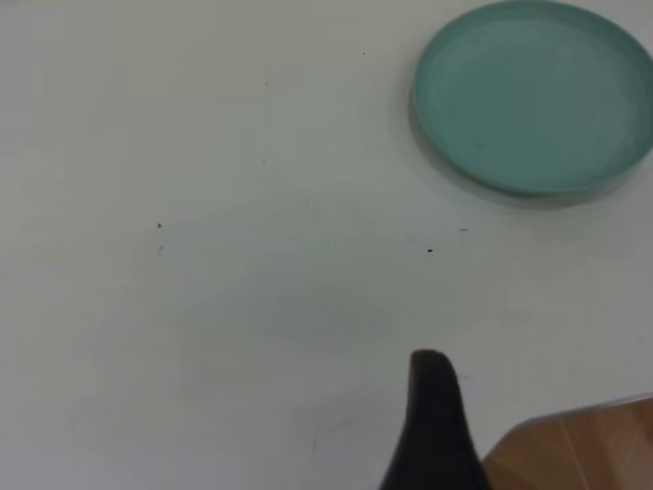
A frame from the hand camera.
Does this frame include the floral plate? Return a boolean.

False

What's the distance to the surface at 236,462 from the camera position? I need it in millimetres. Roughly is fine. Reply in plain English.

The depth is 416 millimeters.

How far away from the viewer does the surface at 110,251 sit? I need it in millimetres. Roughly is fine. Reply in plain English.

495 millimeters or so.

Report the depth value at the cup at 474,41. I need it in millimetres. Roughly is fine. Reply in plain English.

I'd need a view that shows the cup, and this one doesn't.

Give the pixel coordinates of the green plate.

536,97

